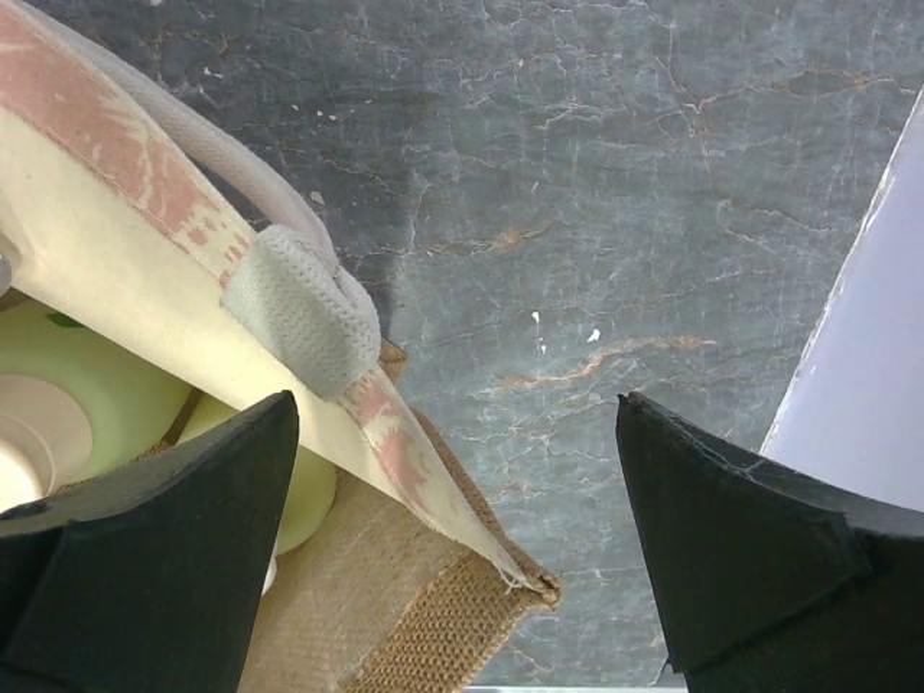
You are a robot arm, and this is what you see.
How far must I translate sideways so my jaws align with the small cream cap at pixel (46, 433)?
Around 13.4 cm left.
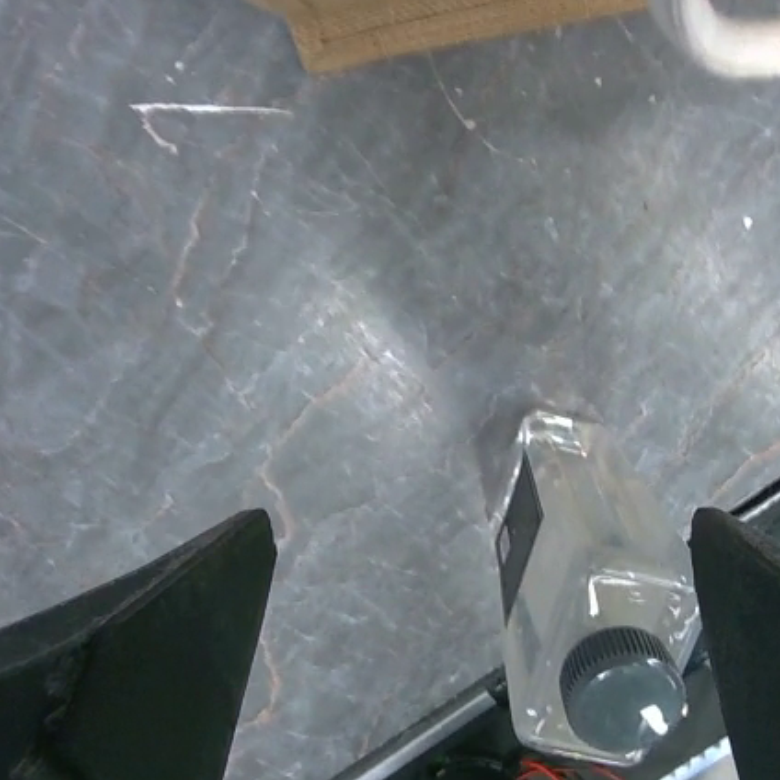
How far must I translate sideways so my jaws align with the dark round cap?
Around 4.0 cm right.
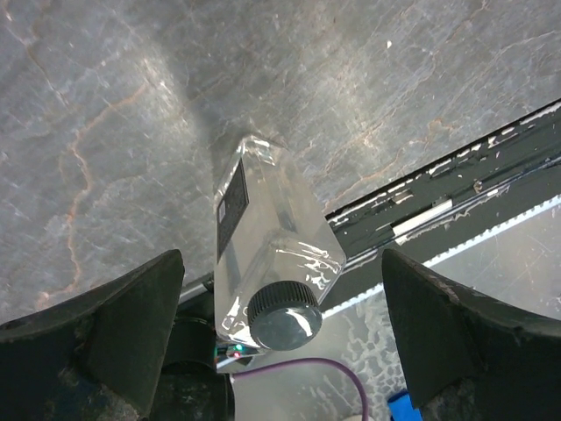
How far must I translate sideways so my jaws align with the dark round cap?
Around 0.2 cm right.
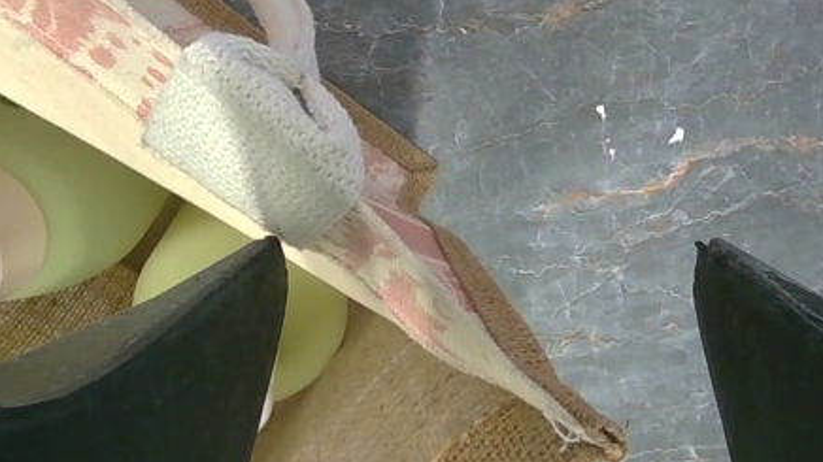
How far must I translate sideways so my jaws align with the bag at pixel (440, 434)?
Around 1.2 cm left.
